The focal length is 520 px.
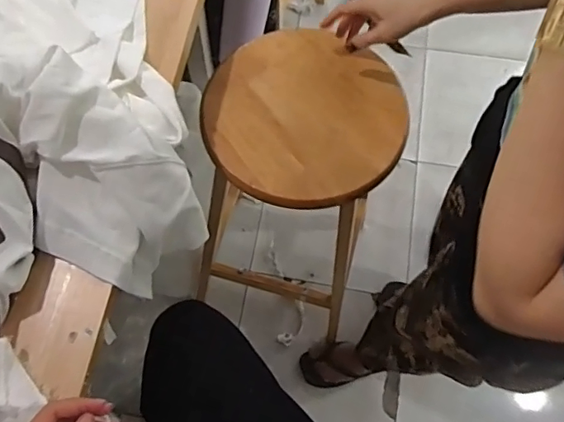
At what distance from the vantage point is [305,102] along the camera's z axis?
0.73m

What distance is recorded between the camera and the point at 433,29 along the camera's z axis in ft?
5.29

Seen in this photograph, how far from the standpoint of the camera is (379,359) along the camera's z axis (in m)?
1.17

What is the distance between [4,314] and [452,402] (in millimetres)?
1063

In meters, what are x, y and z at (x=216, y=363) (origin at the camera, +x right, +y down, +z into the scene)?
(-0.079, 0.183, 0.610)

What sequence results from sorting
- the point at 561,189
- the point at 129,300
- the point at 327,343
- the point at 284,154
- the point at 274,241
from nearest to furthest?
the point at 561,189, the point at 284,154, the point at 129,300, the point at 327,343, the point at 274,241

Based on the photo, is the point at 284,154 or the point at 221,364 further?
the point at 284,154

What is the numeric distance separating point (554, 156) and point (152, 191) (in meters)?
0.38

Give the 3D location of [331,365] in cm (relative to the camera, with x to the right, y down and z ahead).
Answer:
(11.3, 36.6, 123.4)

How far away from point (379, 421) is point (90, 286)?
922 millimetres

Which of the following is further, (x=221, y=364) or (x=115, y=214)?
(x=221, y=364)

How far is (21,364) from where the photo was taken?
0.49 meters

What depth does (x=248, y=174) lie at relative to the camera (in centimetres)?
69.3

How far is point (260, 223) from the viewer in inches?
54.61

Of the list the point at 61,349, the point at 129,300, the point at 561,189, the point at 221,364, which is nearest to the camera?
the point at 561,189

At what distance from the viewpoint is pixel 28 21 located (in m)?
0.62

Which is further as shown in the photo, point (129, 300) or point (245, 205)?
point (245, 205)

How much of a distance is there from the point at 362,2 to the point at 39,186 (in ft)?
1.50

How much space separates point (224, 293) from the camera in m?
1.33

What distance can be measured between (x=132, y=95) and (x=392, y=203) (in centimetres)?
94.0

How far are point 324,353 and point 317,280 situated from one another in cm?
19.6

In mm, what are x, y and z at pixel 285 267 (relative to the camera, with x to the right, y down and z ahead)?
(5, 149, 1364)

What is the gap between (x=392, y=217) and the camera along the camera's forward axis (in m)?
1.40
